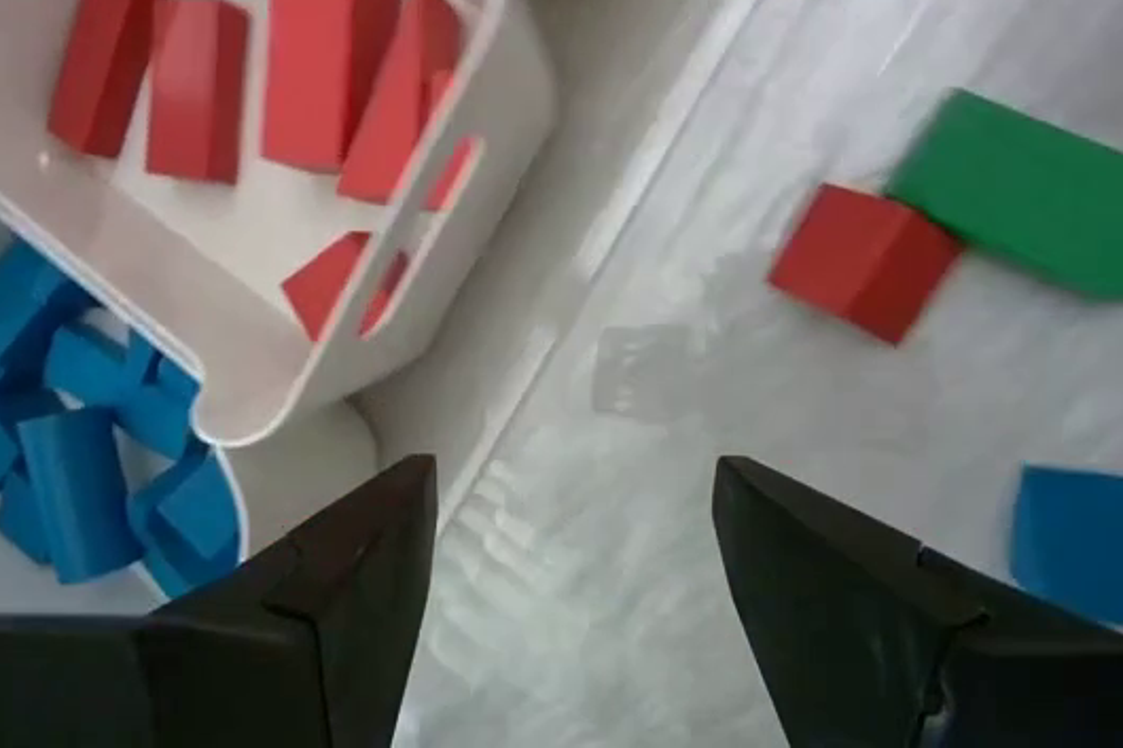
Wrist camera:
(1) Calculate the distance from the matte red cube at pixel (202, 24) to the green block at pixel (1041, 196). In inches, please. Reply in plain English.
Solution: A straight line from the matte red cube at pixel (202, 24) to the green block at pixel (1041, 196) would be 9.9in long.
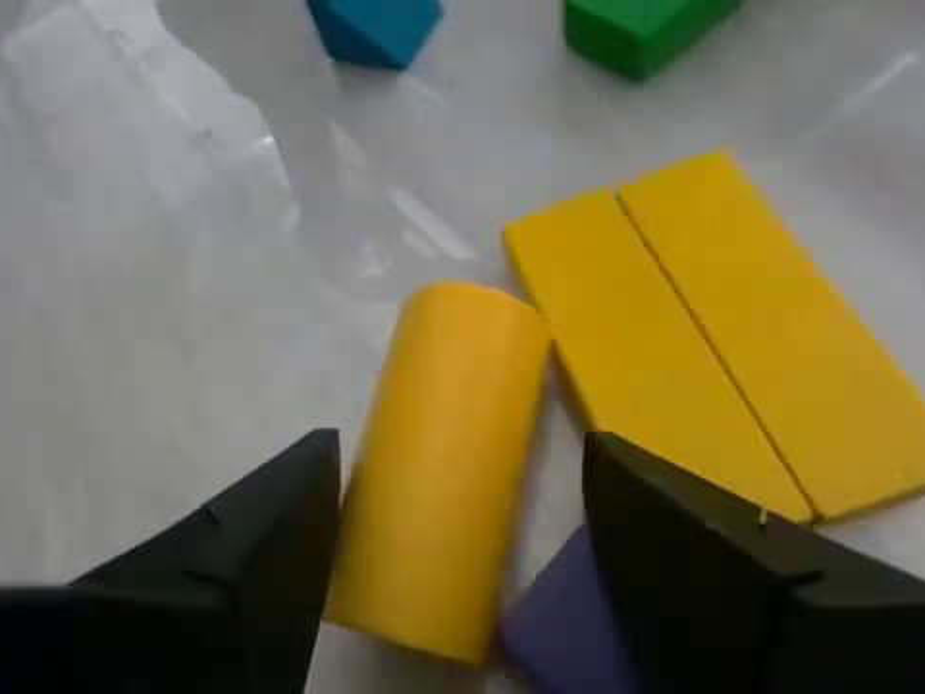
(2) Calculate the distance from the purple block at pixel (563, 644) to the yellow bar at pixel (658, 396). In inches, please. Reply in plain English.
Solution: A straight line from the purple block at pixel (563, 644) to the yellow bar at pixel (658, 396) would be 1.8in long.
